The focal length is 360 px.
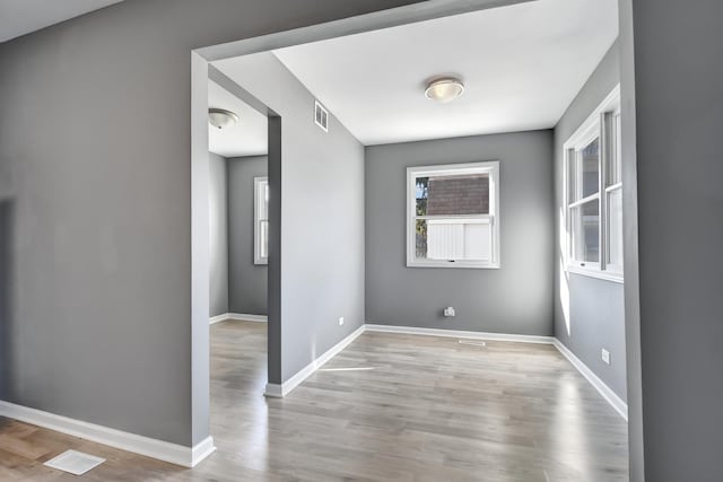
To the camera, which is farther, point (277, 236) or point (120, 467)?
point (277, 236)

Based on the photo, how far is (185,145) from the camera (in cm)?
203

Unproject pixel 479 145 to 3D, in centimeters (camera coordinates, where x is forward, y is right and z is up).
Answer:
(484, 158, 129)

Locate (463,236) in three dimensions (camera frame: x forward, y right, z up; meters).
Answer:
(5.00, 1.42, 0.06)

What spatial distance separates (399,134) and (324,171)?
147 cm

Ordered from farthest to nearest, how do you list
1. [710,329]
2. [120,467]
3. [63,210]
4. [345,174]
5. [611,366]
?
[345,174] → [611,366] → [63,210] → [120,467] → [710,329]

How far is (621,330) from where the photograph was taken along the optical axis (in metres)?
2.69

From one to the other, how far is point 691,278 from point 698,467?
0.60m

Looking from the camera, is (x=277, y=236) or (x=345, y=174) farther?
(x=345, y=174)

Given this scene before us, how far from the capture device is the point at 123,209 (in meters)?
2.19

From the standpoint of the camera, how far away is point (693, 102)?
1.17 meters

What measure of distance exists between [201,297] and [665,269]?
2.15m

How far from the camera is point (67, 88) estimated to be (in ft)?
7.79

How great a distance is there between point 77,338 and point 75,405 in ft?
1.42

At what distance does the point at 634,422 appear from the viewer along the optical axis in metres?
1.27

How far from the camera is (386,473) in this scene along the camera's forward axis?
192cm

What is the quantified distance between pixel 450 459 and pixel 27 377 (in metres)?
2.85

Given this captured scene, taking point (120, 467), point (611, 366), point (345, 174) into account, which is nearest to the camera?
point (120, 467)

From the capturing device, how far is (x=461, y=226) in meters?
5.01

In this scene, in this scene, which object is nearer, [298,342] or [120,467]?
[120,467]

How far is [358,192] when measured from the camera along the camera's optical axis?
5.02 meters

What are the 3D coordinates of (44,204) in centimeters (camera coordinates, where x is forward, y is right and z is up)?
(243, -213, 24)

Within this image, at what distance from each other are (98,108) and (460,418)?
315 centimetres
